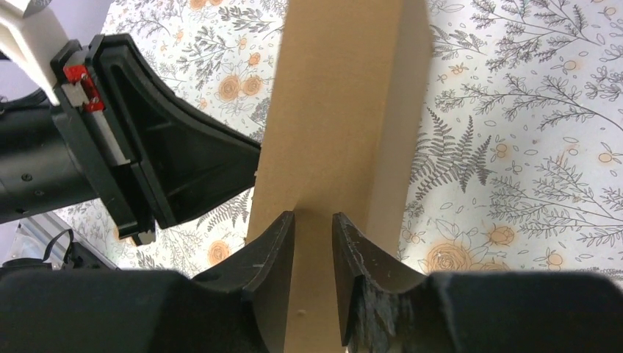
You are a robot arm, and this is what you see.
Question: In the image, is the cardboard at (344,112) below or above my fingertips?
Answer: Above

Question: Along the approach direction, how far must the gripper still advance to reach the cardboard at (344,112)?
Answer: 2.1 inches

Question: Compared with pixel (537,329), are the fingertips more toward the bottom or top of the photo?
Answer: Top

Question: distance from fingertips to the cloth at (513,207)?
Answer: 9.4 inches

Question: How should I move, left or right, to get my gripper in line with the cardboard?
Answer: Right

